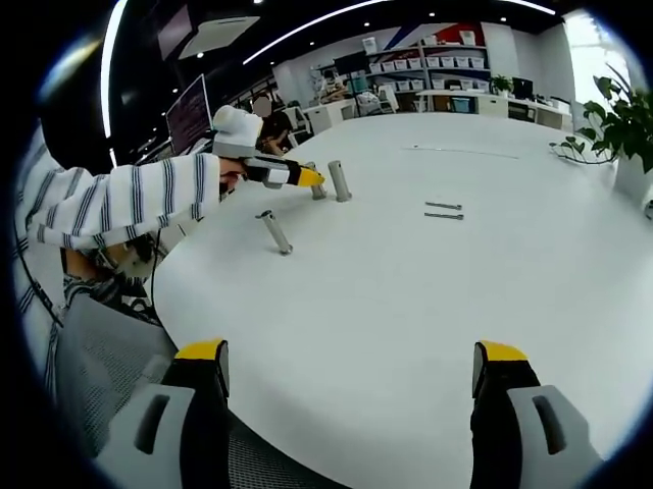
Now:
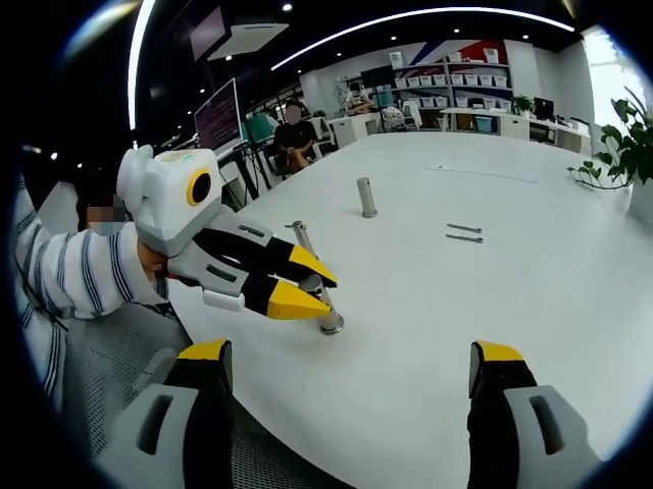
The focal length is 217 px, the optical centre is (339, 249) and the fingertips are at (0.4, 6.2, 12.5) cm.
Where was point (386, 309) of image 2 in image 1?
[367, 295]
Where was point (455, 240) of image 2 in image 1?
[434, 218]
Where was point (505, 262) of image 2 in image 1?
[490, 239]
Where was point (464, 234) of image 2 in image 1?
[444, 212]
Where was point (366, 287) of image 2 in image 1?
[345, 273]
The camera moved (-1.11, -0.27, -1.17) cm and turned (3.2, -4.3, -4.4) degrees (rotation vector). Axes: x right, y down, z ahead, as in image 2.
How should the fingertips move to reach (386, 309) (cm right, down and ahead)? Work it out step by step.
Match in image 1: (367, 295)
Lens distortion: small
With the camera's turn undone = (367, 295) rotated by (-3.2, 4.3, 4.4) degrees = (380, 311)
Disparity in x = 380 - 386 = -6 px, too small to triangulate
Estimated depth: about 20.6 cm
Right of the camera: about 4.6 cm
Down from the camera: about 6.0 cm
Offset = (right, down, depth) - fingertips = (4.6, 6.0, 20.6) - (0.4, 6.2, 12.5) = (4.2, -0.2, 8.1) cm
Between the fingers? no
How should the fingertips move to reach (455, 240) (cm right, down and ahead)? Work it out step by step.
Match in image 1: (434, 218)
Lens distortion: small
With the camera's turn undone = (434, 218) rotated by (-3.2, 4.3, 4.4) degrees = (455, 238)
Disparity in y = 238 - 240 = -2 px, too small to triangulate
Estimated depth: about 25.6 cm
Right of the camera: about 15.2 cm
Down from the camera: about -1.2 cm
Offset = (right, down, depth) - fingertips = (15.2, -1.2, 25.6) - (0.4, 6.2, 12.5) = (14.8, -7.4, 13.1) cm
Between the fingers? no
